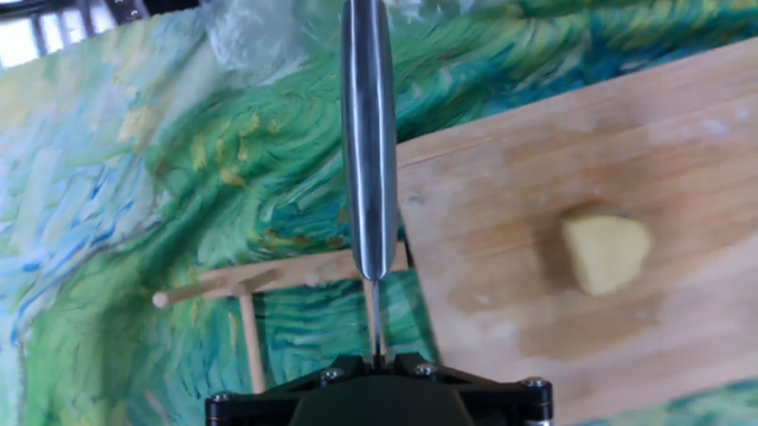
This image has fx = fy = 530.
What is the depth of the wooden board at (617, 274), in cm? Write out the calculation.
True size ≈ 23.5 cm
Edge pixels: (570, 93), (651, 402)
Apparent size = √((651 − 570)² + (402 − 93)²) = 319 px
Depth = focal length × true size / apparent size = 530 × 23.5 / 319 = 39.0 cm
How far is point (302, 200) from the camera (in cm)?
40.9
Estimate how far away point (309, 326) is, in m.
0.416
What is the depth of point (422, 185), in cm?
39.5
